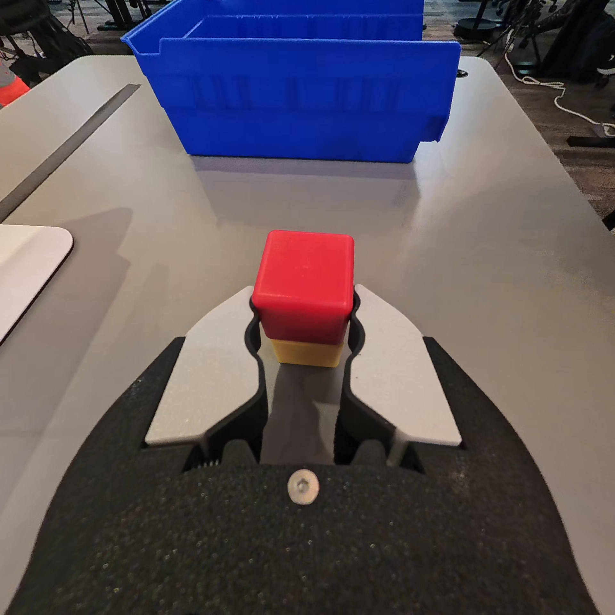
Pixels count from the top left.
How far is it from point (45, 485) over to point (240, 259), in centimeters? Return JSON. Answer: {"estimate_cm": 18.4}
How far is point (263, 566) away from point (337, 323), in centimeters? Return JSON. Answer: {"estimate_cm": 8.1}
From where the camera is, is point (337, 323) the more distant one compared to point (453, 350)? Return JSON. Answer: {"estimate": false}
Is point (263, 566) more remote from the camera than point (45, 485)? Return JSON. Answer: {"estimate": false}
Say how far point (112, 250) is from point (259, 162). Measure in centimeters. Return JSON. Answer: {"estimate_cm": 18.2}
How far from the camera would you say point (240, 259) is, in centimeters? Return JSON. Answer: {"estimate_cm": 22.6}
So how far away from us is point (259, 162) in this picture, in centimeters? Return JSON. Answer: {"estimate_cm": 30.1}
